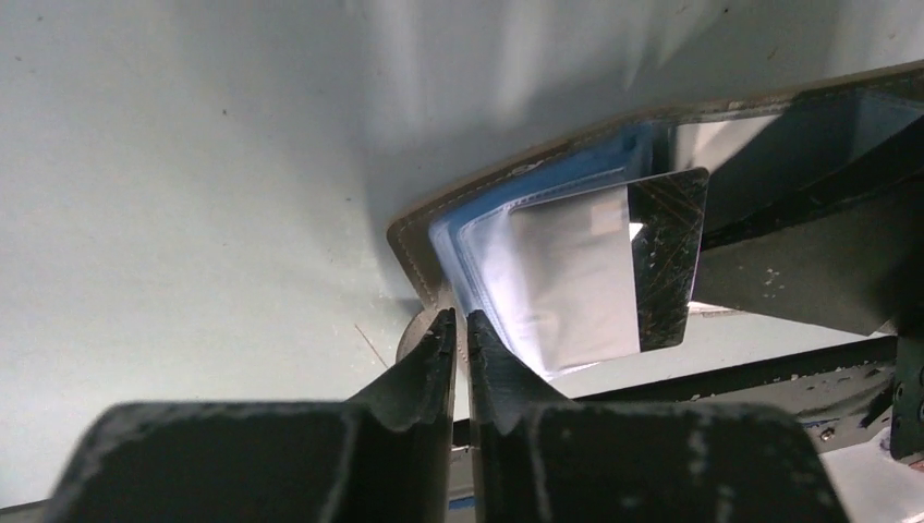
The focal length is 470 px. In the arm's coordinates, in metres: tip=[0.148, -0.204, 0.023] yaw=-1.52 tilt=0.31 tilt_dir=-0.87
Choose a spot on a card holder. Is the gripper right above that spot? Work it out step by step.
Card holder: pixel (405, 245)
Spot straight below the gripper: (451, 294)
Error right in the picture ~ -0.013 m
Error up in the picture ~ 0.022 m
Picture right, in the arm's axes = (cos(yaw), sin(yaw)) = (cos(-1.52), sin(-1.52)) = (0.051, -0.999)
Picture up, in the arm's axes = (-sin(yaw), cos(yaw)) = (0.999, 0.051)
Move = error right * picture right + error up * picture up = -0.013 * (0.051, -0.999) + 0.022 * (0.999, 0.051) = (0.021, 0.014) m
New position = tip + move = (0.148, -0.204) + (0.021, 0.014) = (0.169, -0.190) m
Length of the move = sqrt(0.021**2 + 0.014**2) = 0.025 m
Lined up (within 0.02 m)? 0.025 >= 0.02, so no
